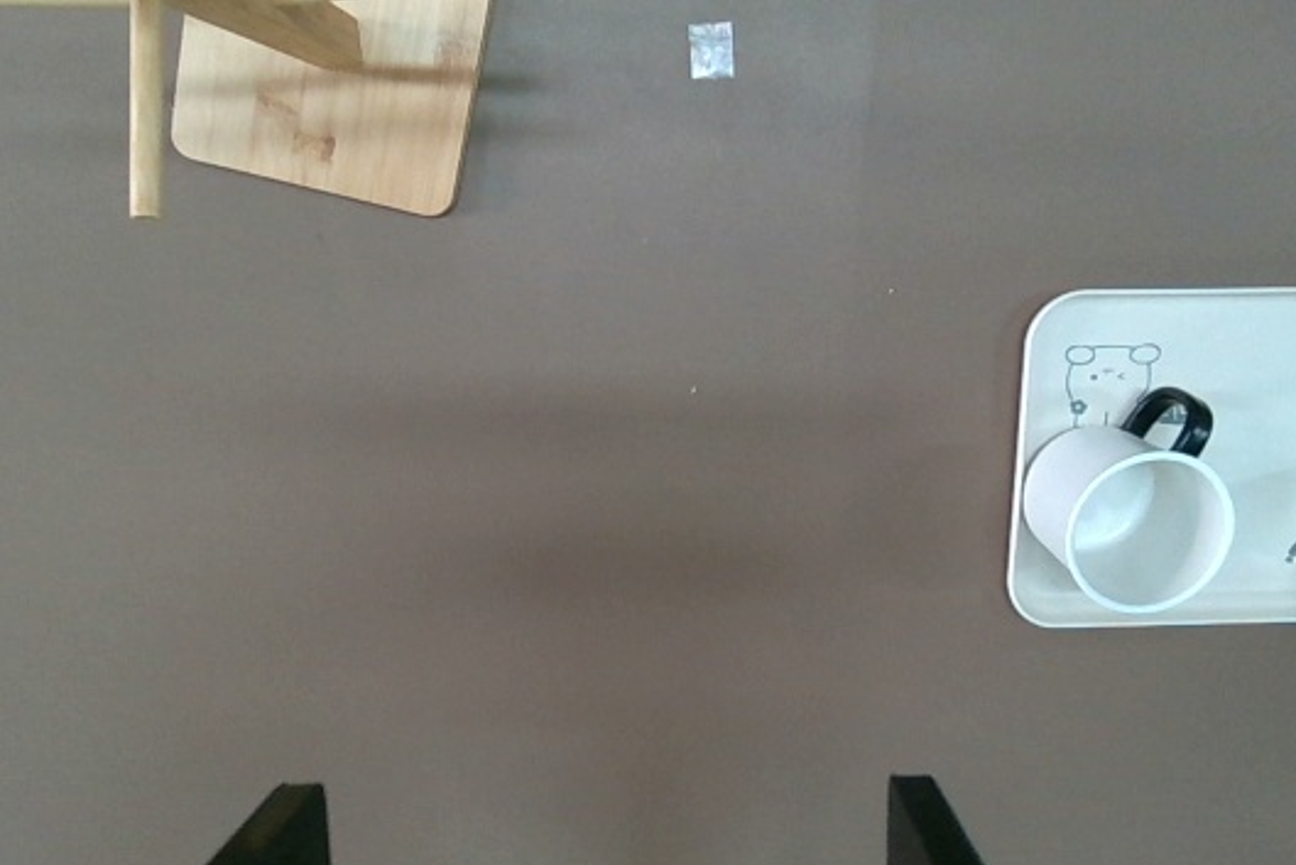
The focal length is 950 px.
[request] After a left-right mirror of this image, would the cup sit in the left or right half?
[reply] Left.
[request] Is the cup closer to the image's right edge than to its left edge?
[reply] Yes.
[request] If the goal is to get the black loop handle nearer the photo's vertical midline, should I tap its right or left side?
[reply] Right.
